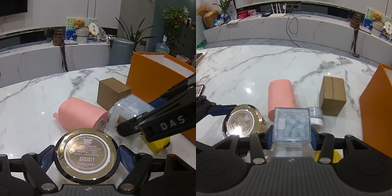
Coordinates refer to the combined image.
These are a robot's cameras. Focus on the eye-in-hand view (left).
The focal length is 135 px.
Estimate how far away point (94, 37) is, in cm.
137.5
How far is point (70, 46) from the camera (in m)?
1.21
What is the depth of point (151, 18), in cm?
160.9
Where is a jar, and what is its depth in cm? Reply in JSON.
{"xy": [86, 153], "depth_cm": 13.5}
